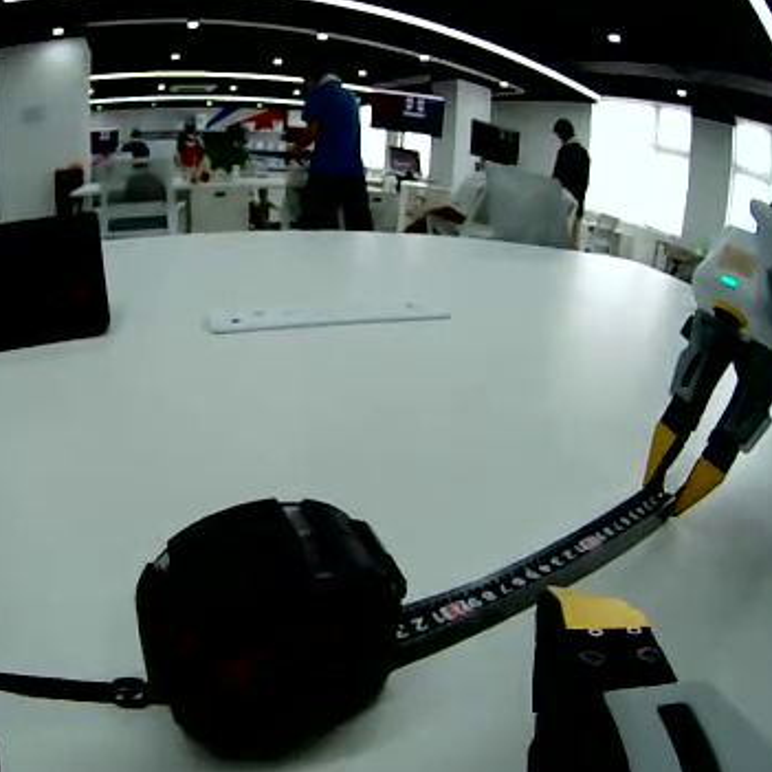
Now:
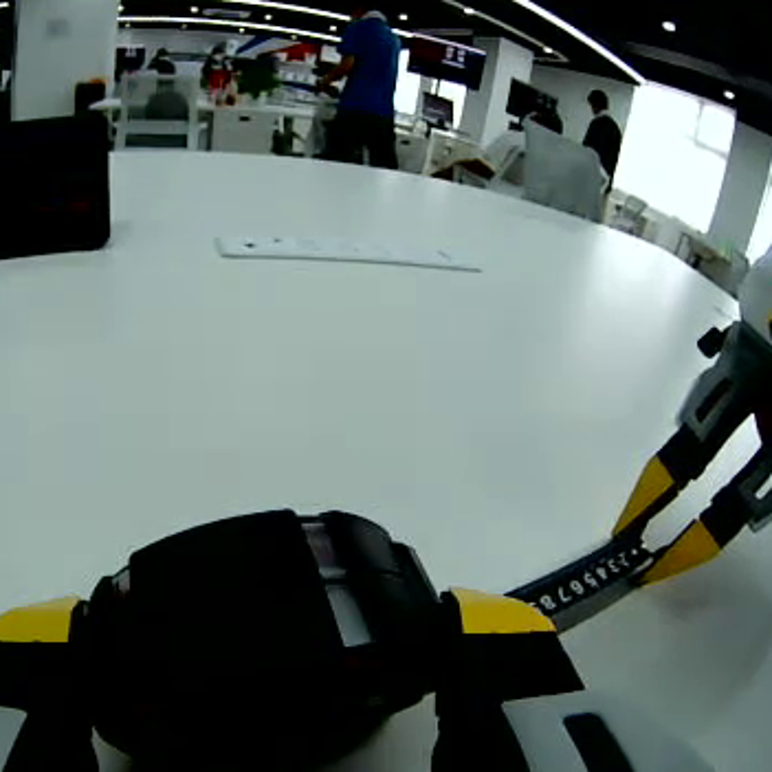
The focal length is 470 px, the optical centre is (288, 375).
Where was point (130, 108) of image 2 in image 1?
[110, 193]
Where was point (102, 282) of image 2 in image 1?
[109, 364]
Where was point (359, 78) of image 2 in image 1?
[324, 142]
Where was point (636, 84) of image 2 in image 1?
[593, 102]
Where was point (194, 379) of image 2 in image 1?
[205, 442]
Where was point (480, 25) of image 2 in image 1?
[437, 69]
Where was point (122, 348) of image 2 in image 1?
[137, 421]
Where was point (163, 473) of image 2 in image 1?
[187, 521]
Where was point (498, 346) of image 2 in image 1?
[474, 382]
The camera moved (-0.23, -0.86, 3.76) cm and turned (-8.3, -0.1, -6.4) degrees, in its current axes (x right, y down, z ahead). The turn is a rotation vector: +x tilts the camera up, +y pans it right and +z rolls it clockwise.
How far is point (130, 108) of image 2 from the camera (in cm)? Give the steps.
Match in image 1: (110, 193)
Lens distortion: too large to triangulate
Depth by eye: about 243.0 cm
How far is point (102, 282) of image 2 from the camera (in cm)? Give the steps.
Match in image 1: (109, 364)
Lens distortion: too large to triangulate
Depth by eye: about 34.2 cm
